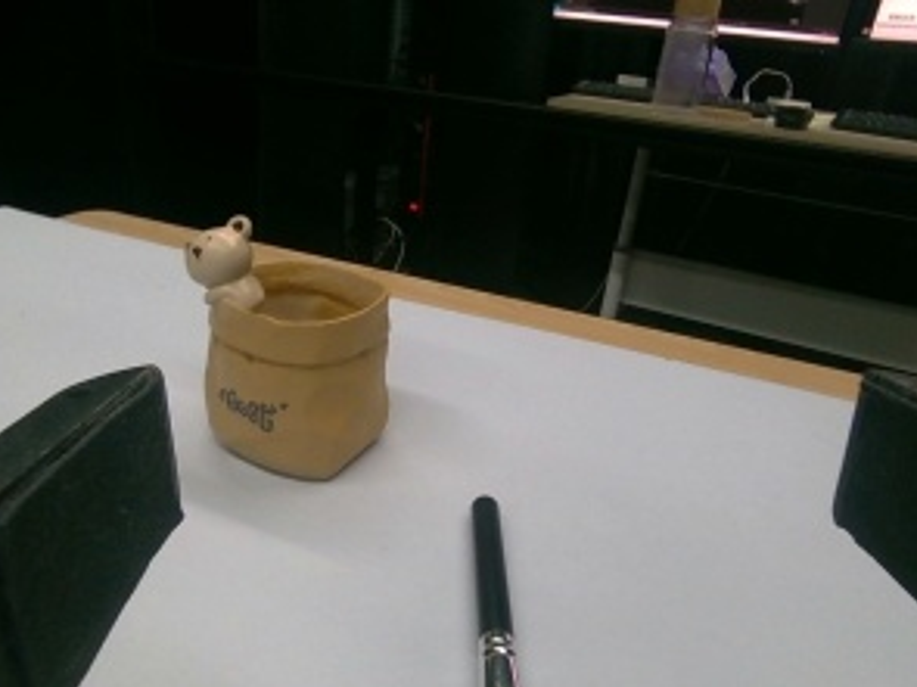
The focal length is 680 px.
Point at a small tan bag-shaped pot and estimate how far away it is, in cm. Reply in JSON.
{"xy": [296, 402], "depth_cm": 27.7}
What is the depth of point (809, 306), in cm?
156.7
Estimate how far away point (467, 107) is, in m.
1.148
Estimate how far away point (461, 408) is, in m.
0.361
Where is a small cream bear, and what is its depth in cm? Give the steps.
Position in the image: (219, 253)
Edges: (188, 272), (249, 261)
Size in pixels = √((249 - 188)² + (272 - 261)²) = 62 px
Real size ≈ 2.5 cm
Depth = focal length × real size / size in pixels = 680 × 2.5 / 62 = 27.4 cm
